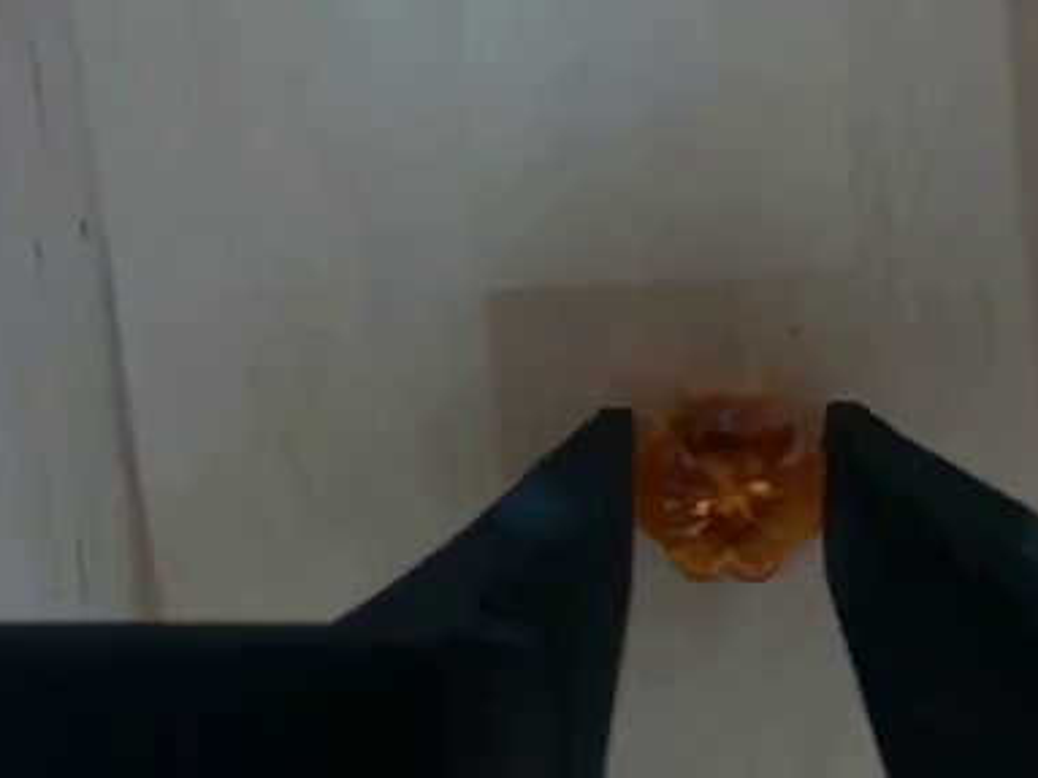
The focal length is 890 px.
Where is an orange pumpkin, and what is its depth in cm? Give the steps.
Location: (730, 454)
Edges: (730, 394), (730, 576)
Apparent size = 576 - 394 = 182 px
True size: about 2.2 cm
Depth = focal length * true size / apparent size = 890 * 2.2 / 182 = 10.8 cm
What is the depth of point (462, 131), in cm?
10.7
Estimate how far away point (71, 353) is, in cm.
11.0
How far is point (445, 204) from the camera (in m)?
0.11
